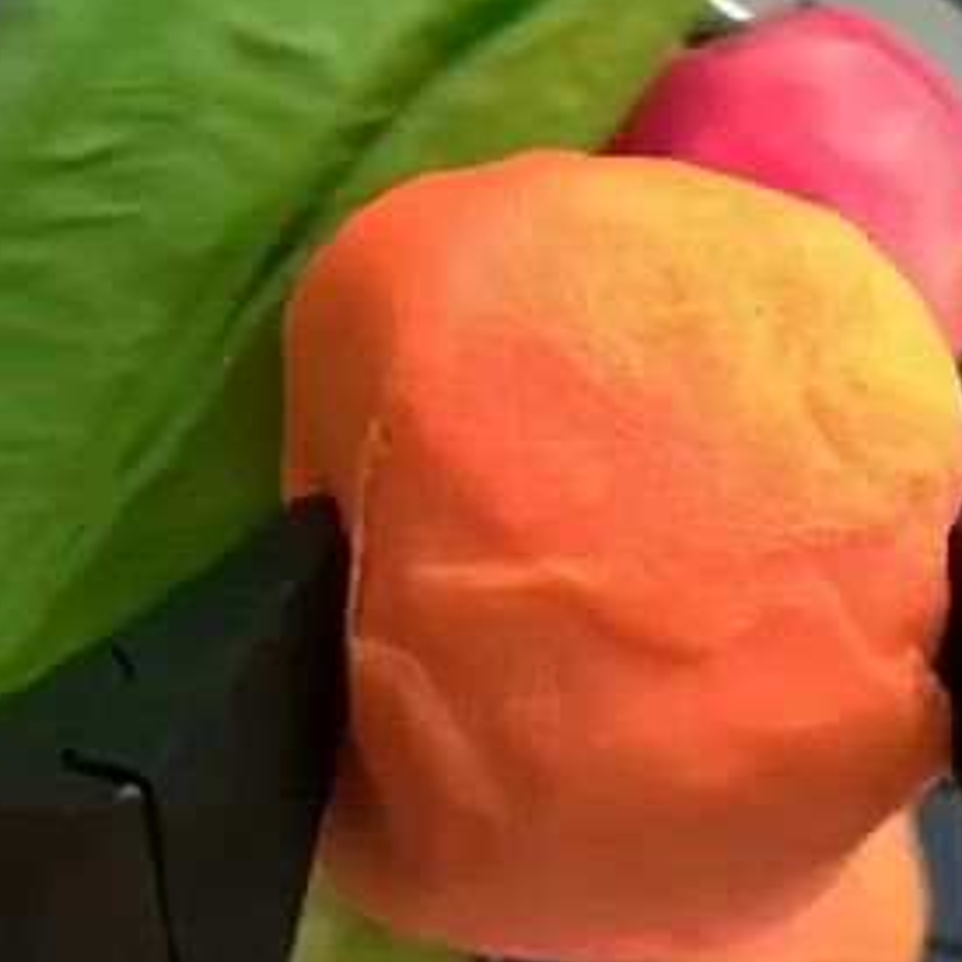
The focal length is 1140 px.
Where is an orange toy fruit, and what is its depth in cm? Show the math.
Pixel: (634, 425)
Edge pixels: (358, 557), (942, 557)
Size in the image = 942 - 358 = 584 px
Real size ≈ 4.6 cm
Distance = focal length * real size / size in the image = 1140 * 4.6 / 584 = 9.0 cm
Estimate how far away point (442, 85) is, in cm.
12.0
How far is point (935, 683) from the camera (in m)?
0.09
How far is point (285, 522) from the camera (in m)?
0.10
